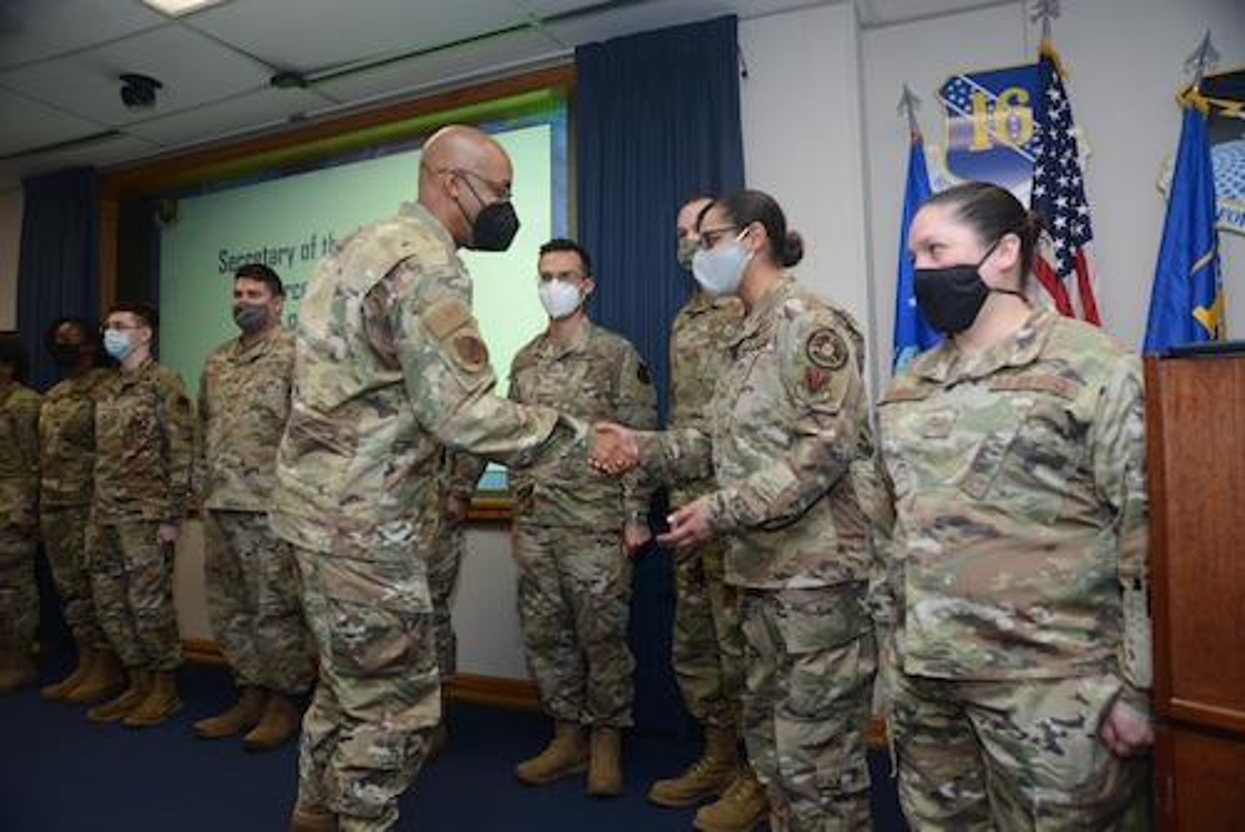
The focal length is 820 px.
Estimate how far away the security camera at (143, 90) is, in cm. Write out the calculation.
Opposite edges: (120, 87), (162, 87)
Actual size ≈ 19.8 cm
Size in pixels = 162 − 120 = 42 px
Distance = focal length × actual size ÷ size in pixels = 820 × 19.8 ÷ 42 = 386.6 cm
